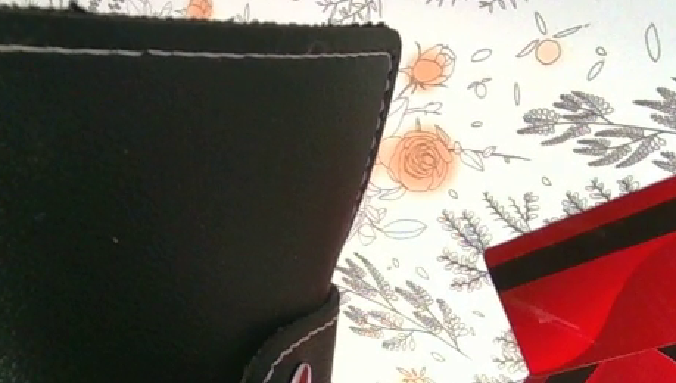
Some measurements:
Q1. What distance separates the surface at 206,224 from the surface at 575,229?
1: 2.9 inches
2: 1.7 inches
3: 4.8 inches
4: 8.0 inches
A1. 4

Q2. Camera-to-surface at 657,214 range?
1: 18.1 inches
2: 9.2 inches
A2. 2

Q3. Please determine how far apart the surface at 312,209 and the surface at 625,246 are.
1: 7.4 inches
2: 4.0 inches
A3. 1

